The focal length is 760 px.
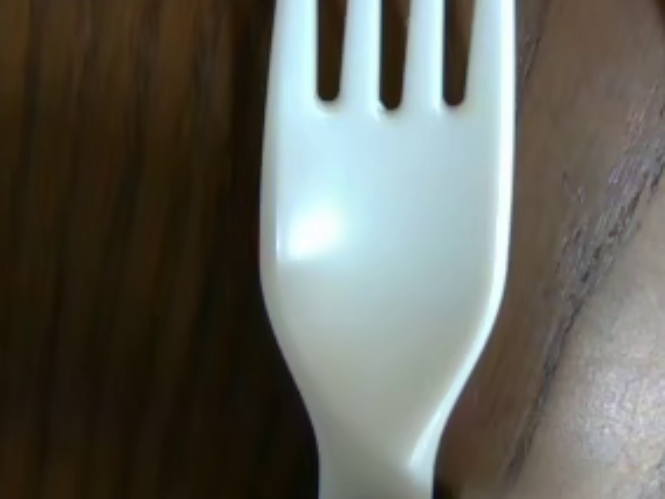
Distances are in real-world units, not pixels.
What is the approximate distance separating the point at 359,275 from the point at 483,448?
2.9 centimetres

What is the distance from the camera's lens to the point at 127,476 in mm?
95

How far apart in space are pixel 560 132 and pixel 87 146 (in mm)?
50

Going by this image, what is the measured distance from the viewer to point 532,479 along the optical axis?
0.298 ft

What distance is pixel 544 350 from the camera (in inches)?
3.39

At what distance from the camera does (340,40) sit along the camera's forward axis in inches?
3.02

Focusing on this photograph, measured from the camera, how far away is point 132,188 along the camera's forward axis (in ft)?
0.277

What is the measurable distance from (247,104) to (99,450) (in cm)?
4.7

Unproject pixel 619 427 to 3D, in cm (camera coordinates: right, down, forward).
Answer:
(3.4, 2.1, 8.8)

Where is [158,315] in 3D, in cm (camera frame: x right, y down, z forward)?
(-2.0, 0.8, 8.8)

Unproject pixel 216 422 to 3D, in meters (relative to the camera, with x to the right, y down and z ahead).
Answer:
(-0.014, 0.021, 0.092)

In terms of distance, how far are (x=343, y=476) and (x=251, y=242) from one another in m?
0.027

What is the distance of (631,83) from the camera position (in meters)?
0.077

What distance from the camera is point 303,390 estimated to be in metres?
0.080

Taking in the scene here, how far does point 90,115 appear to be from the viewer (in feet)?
0.271

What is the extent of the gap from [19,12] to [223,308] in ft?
0.122

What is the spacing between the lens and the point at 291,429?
9.1 centimetres

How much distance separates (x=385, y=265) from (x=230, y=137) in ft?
0.071
